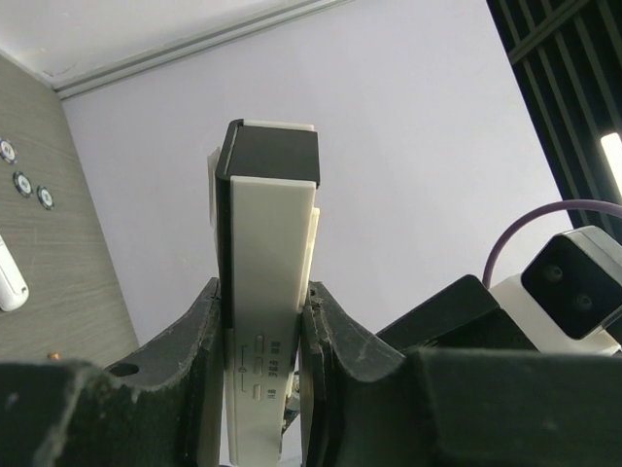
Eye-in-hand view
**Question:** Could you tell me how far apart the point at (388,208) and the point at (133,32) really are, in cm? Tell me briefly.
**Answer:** Around 61.2 centimeters, point to point.

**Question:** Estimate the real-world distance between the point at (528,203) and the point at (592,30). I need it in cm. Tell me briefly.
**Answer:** Straight line: 181.1 centimeters.

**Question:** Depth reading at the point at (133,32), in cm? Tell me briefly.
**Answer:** Maybe 77.7 centimeters.

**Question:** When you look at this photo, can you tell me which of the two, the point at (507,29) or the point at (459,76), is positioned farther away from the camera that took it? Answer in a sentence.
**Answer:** The point at (507,29) is more distant.

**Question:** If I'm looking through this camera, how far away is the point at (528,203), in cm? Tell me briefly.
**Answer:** Depth: 91.7 centimeters.

